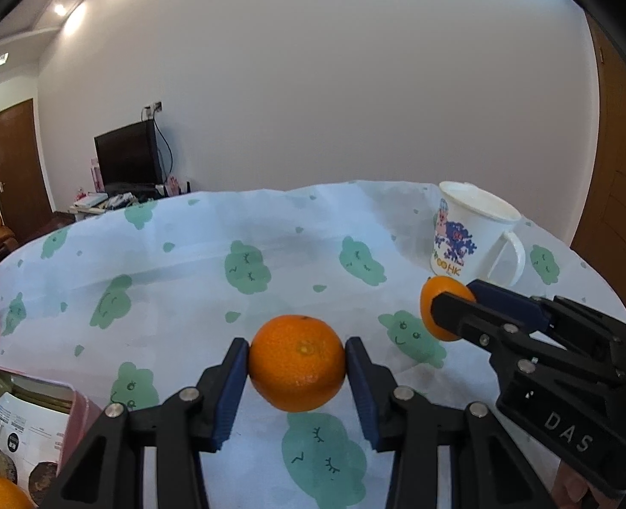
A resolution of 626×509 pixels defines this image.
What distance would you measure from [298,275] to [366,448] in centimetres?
17.2

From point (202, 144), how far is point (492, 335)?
1.581 meters

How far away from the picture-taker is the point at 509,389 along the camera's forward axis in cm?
6.3

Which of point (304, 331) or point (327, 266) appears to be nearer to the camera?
point (304, 331)

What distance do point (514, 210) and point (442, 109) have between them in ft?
3.144

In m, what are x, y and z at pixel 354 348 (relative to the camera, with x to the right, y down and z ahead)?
(0.018, 0.040, 0.105)

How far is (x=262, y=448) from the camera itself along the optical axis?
0.379 ft

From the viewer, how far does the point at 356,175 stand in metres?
1.180

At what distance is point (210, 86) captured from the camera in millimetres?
1139

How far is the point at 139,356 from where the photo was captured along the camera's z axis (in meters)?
0.157

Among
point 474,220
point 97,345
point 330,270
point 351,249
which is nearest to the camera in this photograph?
point 97,345

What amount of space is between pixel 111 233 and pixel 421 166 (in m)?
1.160

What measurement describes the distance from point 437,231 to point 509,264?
0.295 ft

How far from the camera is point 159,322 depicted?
0.620 feet

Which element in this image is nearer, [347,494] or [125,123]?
[347,494]

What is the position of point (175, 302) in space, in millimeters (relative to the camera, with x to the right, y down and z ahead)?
(-124, 42, 210)

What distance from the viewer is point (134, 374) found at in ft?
0.470

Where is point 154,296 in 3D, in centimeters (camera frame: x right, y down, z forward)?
(-15.0, 3.7, 21.3)

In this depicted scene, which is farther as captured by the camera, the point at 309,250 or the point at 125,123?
the point at 125,123

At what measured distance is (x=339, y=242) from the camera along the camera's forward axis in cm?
29.0

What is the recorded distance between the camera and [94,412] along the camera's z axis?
0.086m

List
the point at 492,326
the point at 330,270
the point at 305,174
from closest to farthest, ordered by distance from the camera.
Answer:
1. the point at 492,326
2. the point at 330,270
3. the point at 305,174

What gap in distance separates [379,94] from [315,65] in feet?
1.042
